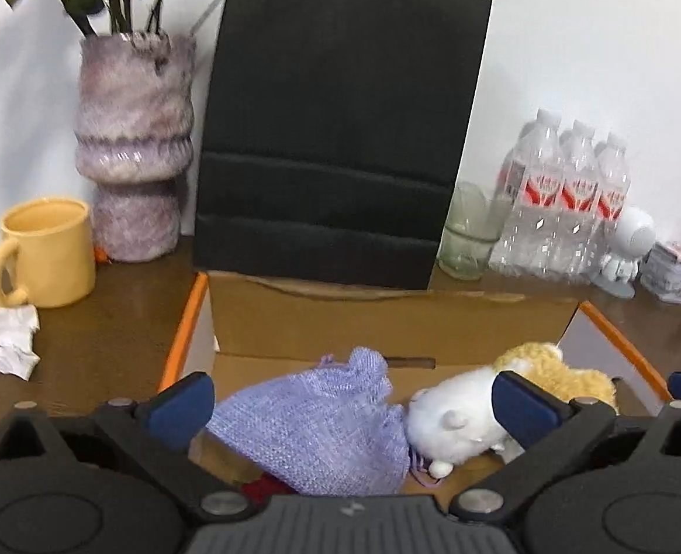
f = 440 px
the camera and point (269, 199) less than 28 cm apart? no
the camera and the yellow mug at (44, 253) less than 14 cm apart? no
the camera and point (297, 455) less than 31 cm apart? yes
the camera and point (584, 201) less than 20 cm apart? no
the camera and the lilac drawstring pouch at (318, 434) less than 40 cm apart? yes
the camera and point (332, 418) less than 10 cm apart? no
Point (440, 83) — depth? about 38.1 cm
